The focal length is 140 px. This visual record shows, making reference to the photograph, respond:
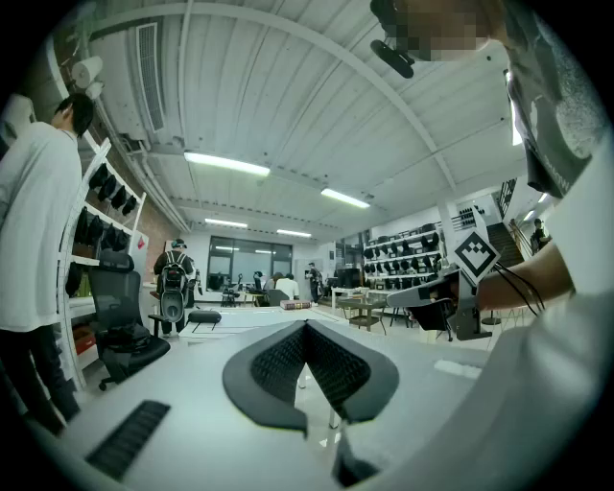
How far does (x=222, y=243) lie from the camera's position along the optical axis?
490.7 centimetres

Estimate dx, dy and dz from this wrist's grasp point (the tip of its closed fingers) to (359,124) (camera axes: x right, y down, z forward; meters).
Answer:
(0.685, -1.649, 1.383)

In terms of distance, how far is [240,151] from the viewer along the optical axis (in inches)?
76.33

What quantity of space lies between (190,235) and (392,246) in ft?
20.729

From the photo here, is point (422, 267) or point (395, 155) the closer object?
point (395, 155)

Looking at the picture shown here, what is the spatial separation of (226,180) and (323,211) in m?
2.614

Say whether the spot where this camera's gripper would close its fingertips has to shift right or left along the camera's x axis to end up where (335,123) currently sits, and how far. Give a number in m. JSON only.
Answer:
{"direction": "right", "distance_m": 0.369}

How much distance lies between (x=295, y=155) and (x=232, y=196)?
78.40 inches

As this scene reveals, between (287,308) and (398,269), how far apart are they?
3.022m

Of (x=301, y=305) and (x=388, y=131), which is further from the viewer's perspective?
(x=388, y=131)

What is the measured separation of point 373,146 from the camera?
1.819 meters

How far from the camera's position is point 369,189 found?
9.597ft

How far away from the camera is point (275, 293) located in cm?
264.8

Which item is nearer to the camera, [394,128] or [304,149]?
[394,128]

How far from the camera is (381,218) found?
4.260m

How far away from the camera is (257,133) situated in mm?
1661

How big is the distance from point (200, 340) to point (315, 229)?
15.365ft

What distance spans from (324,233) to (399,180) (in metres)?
3.067

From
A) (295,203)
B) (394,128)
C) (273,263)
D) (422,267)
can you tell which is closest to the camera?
(394,128)

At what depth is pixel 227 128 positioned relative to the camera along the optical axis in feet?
4.923

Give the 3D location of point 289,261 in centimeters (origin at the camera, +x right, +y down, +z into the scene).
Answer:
(-67.0, 60.3, 568.9)

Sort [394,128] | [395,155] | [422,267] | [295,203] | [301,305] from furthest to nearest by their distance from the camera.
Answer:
[295,203]
[422,267]
[395,155]
[394,128]
[301,305]

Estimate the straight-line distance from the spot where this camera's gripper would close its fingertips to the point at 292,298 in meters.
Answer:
2.917

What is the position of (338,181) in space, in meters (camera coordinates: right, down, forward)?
(0.651, -1.314, 2.759)

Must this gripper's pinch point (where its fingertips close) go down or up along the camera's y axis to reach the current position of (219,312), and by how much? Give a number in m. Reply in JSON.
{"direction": "down", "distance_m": 0.385}

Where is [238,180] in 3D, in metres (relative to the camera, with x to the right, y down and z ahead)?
(-1.397, -1.355, 2.681)

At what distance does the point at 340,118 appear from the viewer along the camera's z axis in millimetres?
1443
